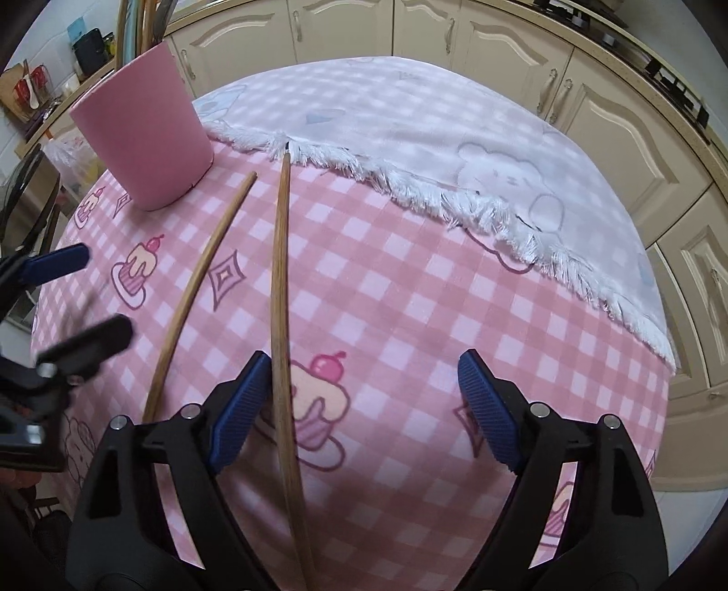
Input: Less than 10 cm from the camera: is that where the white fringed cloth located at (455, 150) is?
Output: nope
